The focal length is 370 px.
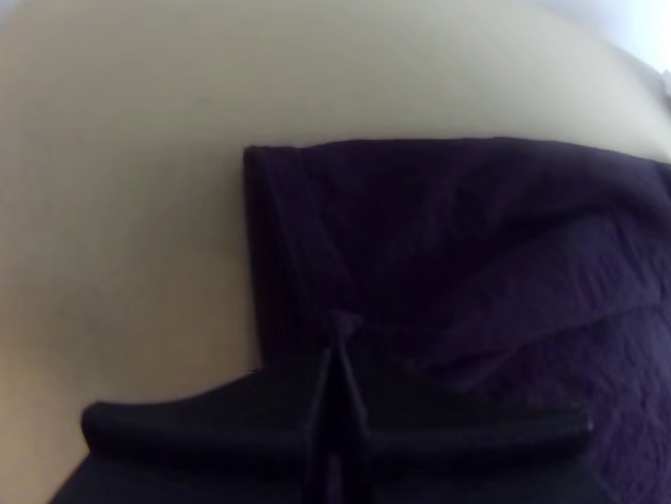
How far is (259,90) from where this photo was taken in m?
0.209

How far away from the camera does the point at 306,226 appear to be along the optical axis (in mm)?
169

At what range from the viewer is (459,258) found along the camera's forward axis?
0.598 feet

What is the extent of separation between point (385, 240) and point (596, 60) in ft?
1.573

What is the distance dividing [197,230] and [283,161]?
0.055 meters

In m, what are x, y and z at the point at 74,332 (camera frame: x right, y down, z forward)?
(-0.121, 0.037, 0.137)

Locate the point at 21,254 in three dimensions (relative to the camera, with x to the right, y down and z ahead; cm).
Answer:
(-16.6, 0.1, 14.2)

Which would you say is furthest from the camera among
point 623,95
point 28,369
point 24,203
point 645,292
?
point 623,95

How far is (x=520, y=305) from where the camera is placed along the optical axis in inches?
7.10

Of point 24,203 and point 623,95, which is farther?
point 623,95

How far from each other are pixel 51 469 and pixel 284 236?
162 millimetres

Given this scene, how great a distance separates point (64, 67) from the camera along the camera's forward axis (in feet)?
0.629

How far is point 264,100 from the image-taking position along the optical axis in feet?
0.677

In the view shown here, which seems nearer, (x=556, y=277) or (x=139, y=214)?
(x=139, y=214)

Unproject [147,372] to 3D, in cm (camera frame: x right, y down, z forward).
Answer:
(-8.2, 5.2, 13.9)

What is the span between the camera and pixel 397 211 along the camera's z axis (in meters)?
0.183

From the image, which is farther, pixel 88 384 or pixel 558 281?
pixel 558 281

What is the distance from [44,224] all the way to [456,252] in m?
0.220

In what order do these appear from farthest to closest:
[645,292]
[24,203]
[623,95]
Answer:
[623,95]
[645,292]
[24,203]

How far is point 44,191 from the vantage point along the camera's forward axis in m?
0.157

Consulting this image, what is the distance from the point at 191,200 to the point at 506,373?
0.594 ft

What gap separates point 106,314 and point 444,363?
6.24 inches

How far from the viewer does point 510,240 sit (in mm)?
193
